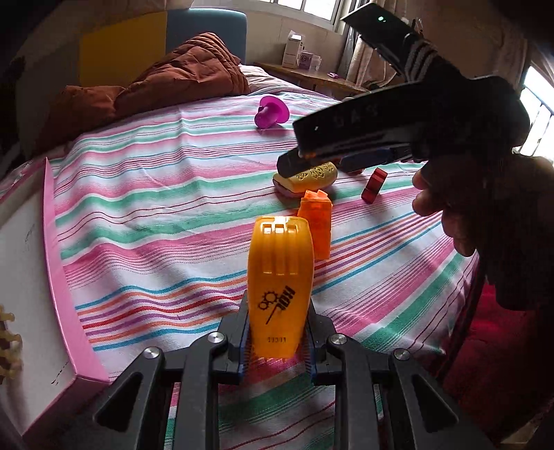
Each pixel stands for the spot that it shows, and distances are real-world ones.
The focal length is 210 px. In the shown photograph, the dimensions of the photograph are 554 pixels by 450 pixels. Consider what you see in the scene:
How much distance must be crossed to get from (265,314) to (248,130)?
284mm

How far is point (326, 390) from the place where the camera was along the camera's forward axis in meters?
0.095

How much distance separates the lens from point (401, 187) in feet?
0.863

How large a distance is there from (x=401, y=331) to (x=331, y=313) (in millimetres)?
60

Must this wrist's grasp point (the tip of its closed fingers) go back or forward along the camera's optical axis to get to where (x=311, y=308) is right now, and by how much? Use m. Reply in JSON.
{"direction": "back", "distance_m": 0.032}

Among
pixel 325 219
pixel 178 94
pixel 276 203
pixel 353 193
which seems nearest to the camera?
pixel 325 219

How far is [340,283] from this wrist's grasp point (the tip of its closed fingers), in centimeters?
4.9

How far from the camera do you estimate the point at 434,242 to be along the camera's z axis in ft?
0.643

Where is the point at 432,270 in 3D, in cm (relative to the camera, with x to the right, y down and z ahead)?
(15.6, 2.8, 16.8)

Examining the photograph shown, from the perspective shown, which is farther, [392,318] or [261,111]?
[261,111]

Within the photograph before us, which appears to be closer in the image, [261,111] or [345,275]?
[345,275]

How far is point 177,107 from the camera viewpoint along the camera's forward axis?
0.317 m

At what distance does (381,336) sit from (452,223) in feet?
0.279

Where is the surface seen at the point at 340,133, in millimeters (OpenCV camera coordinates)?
(30, -50, 85)

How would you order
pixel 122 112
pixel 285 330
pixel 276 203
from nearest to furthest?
pixel 285 330 < pixel 276 203 < pixel 122 112

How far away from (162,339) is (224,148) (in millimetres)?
220

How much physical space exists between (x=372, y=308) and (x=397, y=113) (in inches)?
4.83

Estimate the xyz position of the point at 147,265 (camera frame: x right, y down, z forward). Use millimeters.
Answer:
(-86, 16, 124)

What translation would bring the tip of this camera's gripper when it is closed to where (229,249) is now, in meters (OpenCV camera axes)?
(-0.032, -0.029, 0.015)

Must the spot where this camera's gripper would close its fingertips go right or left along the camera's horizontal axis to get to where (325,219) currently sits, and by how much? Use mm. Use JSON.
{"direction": "right", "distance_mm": 36}

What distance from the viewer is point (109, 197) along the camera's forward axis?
0.154m

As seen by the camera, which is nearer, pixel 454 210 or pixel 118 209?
pixel 454 210

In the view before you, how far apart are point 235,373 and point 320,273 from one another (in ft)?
0.323

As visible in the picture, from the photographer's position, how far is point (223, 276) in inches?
5.11

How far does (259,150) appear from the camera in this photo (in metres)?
0.249

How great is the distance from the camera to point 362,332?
0.368ft

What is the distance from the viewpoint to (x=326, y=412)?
8.6 cm
